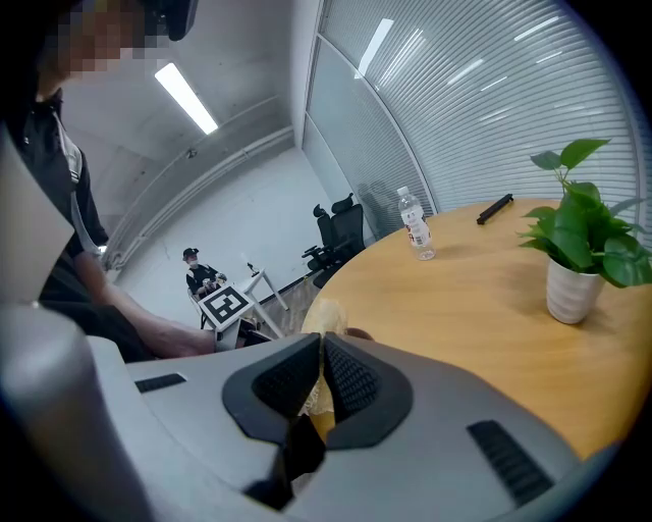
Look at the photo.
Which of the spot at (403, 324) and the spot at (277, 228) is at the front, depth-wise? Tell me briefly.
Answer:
The spot at (403, 324) is closest.
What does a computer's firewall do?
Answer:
A firewall monitors network traffic and blocks connections that its rules don't allow.
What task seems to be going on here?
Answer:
The gripper seems to be holding or picking up a pale yellowish item beside a round table.
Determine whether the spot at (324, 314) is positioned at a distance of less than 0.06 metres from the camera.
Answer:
No
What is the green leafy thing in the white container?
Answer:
A potted plant
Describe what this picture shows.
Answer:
A gripper with dark jaws holds a pale yellowish item near a wooden table with a bottle, a black pen-like object and a plant, in an office-like room with people and black chairs.
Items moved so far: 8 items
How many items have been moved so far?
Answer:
So far, 8 items have been moved.
